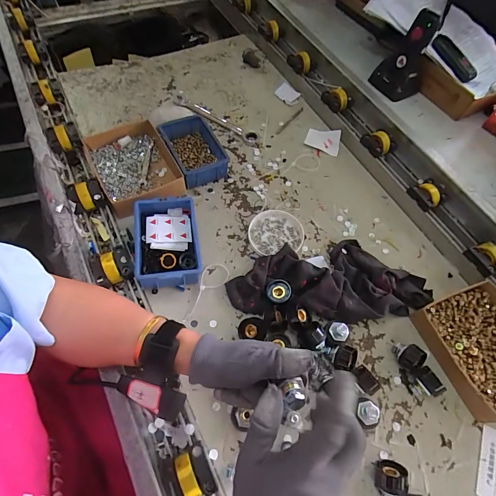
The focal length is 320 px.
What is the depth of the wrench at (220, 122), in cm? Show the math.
Edge pixels: (174, 99), (257, 141)
Real span across the view ≈ 21.0 cm
Span in pixels = √((257 - 174)² + (141 - 99)²) = 93 px
Depth = focal length · real span / span in pixels = 320 · 21.0 / 93 = 72.3 cm
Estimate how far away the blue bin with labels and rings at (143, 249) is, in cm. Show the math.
Edge pixels: (169, 197), (168, 287)
Real span across the view ≈ 14.9 cm
Span in pixels = √((169 - 168)² + (287 - 197)²) = 90 px
Depth = focal length · real span / span in pixels = 320 · 14.9 / 90 = 53.0 cm
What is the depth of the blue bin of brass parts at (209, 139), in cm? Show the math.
Edge pixels: (180, 118), (213, 182)
Real span across the view ≈ 14.4 cm
Span in pixels = √((213 - 180)² + (182 - 118)²) = 72 px
Depth = focal length · real span / span in pixels = 320 · 14.4 / 72 = 64.0 cm
